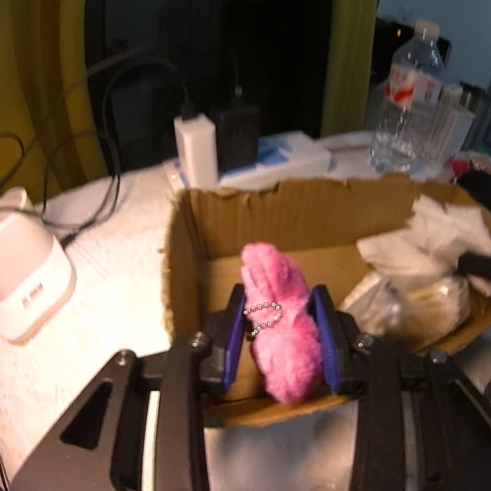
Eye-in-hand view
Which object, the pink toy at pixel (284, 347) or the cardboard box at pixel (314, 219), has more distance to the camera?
The farther one is the cardboard box.
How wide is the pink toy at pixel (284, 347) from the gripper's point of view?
My estimate is 2.4 centimeters.
